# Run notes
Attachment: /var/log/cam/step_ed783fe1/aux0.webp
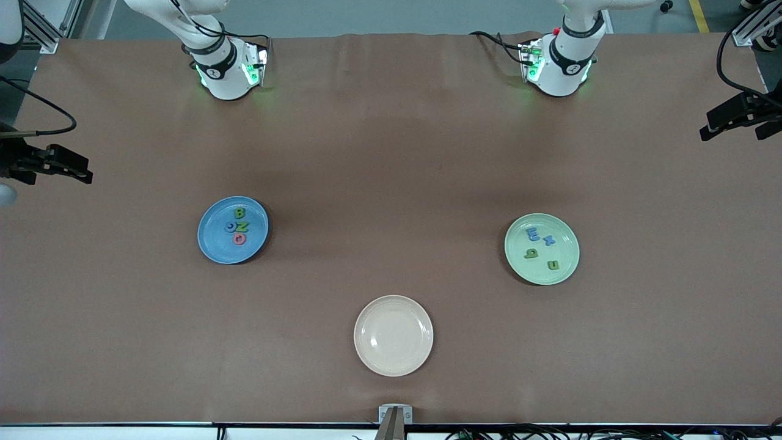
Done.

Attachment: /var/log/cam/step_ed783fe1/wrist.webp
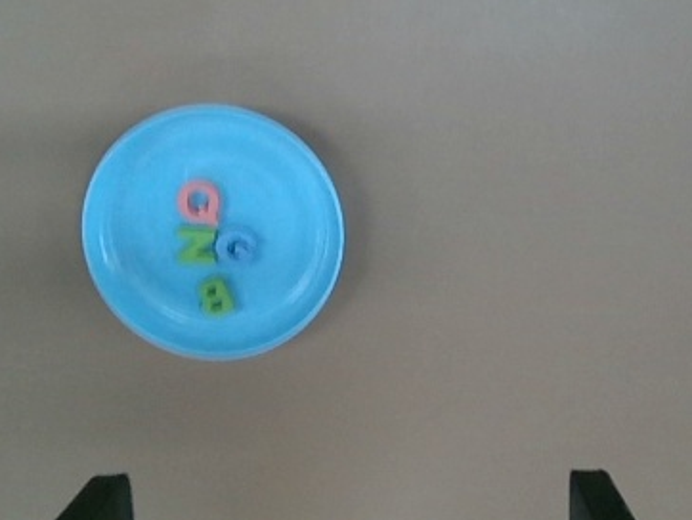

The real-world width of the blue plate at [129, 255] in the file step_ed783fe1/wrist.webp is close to 8 inches.
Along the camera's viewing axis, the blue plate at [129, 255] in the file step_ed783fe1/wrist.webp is 23 inches out.
